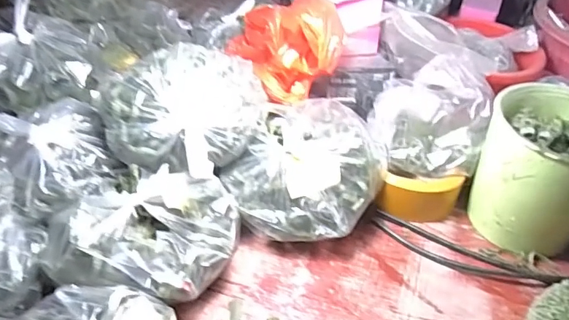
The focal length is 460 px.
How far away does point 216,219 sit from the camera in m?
0.375

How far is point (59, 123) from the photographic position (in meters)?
0.374

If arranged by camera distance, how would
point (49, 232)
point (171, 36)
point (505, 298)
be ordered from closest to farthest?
point (49, 232), point (505, 298), point (171, 36)

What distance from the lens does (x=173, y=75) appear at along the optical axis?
1.201 ft

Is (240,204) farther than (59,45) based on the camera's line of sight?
No

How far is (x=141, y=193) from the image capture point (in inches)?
13.80

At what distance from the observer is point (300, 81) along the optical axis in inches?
18.24

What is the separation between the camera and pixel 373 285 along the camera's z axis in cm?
39.4

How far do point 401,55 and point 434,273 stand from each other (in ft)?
0.814

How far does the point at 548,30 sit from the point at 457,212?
11.86 inches

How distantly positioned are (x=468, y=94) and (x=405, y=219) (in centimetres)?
13.3

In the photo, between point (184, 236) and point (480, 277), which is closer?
point (184, 236)

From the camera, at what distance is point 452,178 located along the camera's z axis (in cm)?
44.2

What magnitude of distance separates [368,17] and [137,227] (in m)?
0.314

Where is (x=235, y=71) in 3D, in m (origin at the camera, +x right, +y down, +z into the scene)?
(-0.043, -0.077, 0.404)

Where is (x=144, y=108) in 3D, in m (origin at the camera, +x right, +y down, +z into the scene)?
(-0.111, -0.040, 0.364)

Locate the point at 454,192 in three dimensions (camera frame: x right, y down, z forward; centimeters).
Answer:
(16.5, 3.1, 44.9)

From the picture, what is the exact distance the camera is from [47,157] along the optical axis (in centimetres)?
35.9

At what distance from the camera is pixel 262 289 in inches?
15.18

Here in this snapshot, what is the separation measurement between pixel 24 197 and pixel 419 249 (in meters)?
0.335

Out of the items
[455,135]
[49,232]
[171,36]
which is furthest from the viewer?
[171,36]

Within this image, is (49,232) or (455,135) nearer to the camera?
(49,232)

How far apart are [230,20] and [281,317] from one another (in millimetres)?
378
